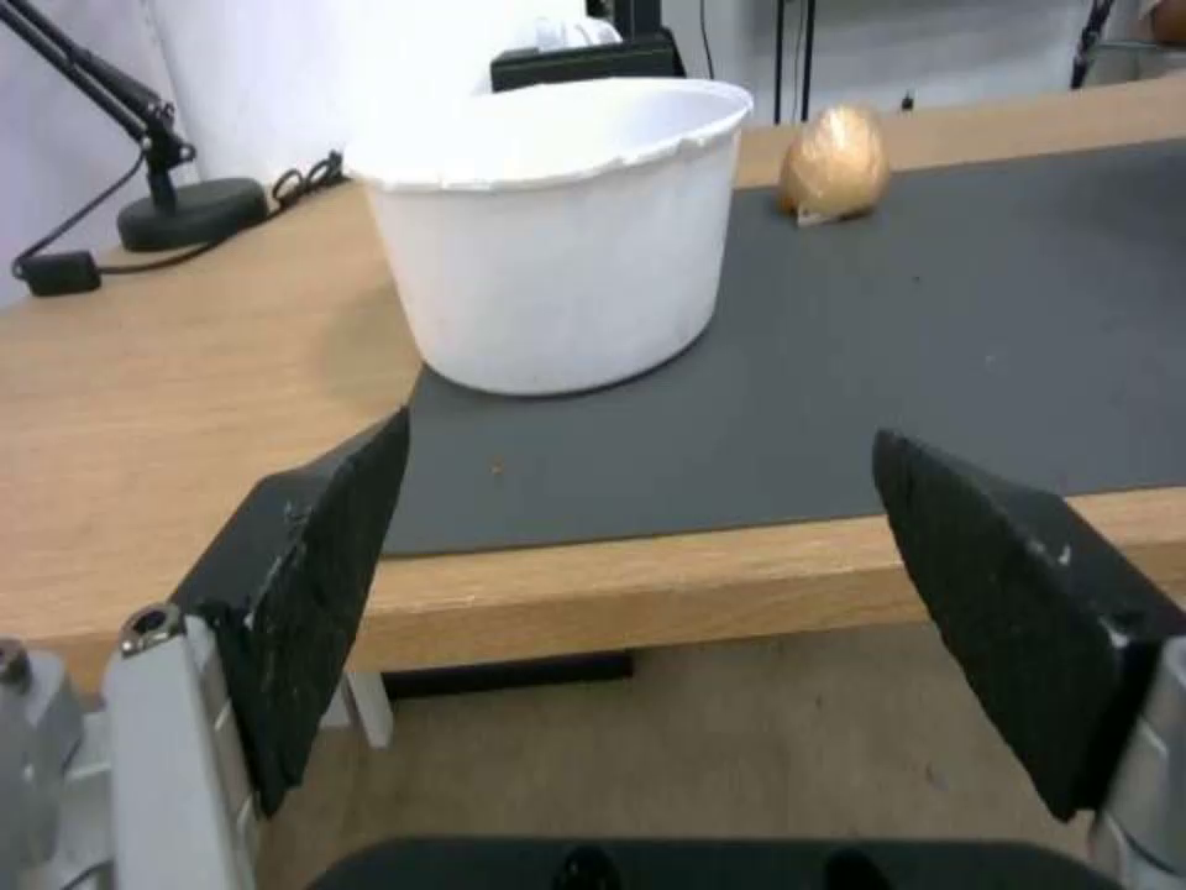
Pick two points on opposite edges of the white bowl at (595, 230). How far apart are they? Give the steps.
True span ≈ 17.0 cm
Edges: (392, 268), (727, 207)
Apparent span = √((727 - 392)² + (268 - 207)²) = 341 px
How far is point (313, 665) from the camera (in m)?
0.090
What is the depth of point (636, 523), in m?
0.232
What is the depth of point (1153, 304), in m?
0.311
